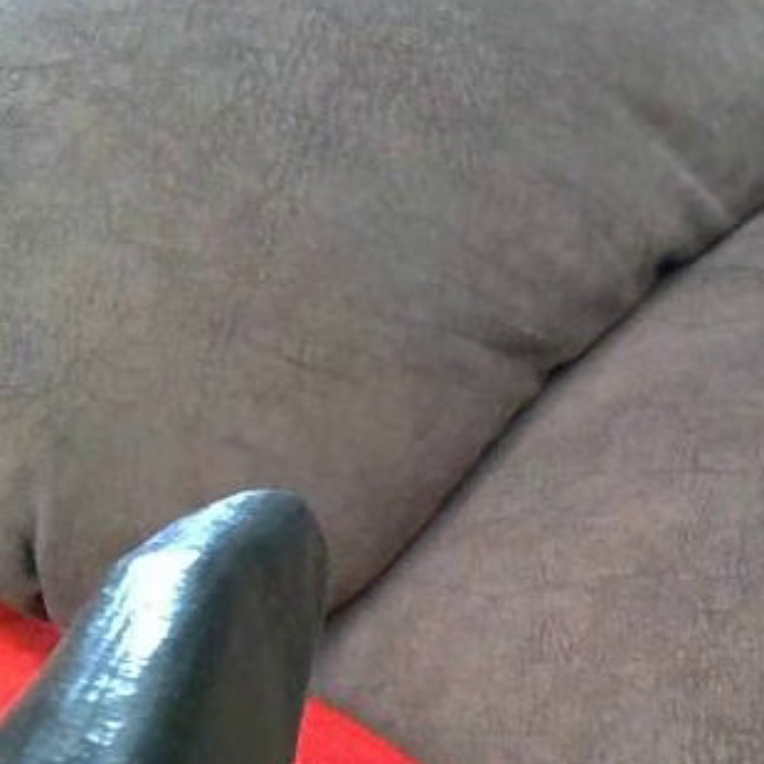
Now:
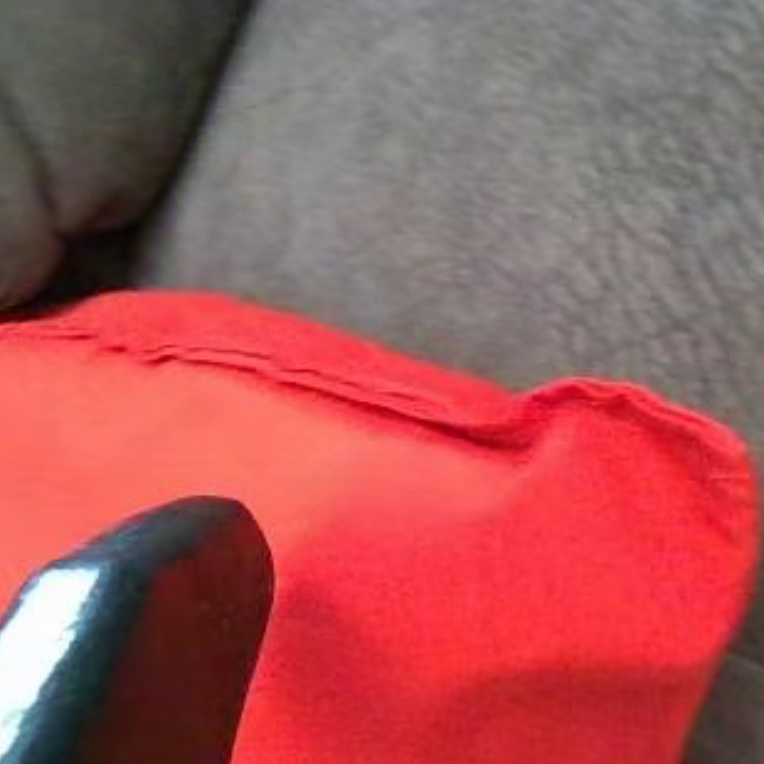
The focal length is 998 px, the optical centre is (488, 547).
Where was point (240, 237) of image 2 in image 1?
[412, 670]
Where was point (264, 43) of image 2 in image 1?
[462, 529]
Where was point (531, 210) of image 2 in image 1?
[648, 758]
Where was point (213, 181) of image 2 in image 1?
[398, 616]
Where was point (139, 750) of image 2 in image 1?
on the gripper
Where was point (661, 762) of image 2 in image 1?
out of view
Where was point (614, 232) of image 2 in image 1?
out of view
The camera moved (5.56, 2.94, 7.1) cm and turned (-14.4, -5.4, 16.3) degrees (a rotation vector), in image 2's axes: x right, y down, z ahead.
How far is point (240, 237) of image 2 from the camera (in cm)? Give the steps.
Match in image 1: (412, 670)
Lens distortion: small
Without the rotation = (412, 670) rotated by (14.4, 5.4, -16.3) degrees = (507, 424)
Parallax in x = 507 - 240 = 267 px
Pixels from centre = 507 - 488 = 19 px
Depth = (focal length * move right - pixels from centre * move ahead) / parallax = (998 * 5.56 - 19 * 7.1) / 267 = (5548.88 - 134.9) / 267 = 5413.98 / 267 = 20.3 cm
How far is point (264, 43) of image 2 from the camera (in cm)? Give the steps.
Match in image 1: (462, 529)
Lens distortion: small
Without the rotation = (462, 529) rotated by (14.4, 5.4, -16.3) degrees = (515, 269)
Parallax in x = 515 - 264 = 251 px
Pixels from centre = 515 - 488 = 27 px
Depth = (focal length * move right - pixels from centre * move ahead) / parallax = (998 * 5.56 - 27 * 7.1) / 251 = (5548.88 - 191.7) / 251 = 5357.18 / 251 = 21.3 cm
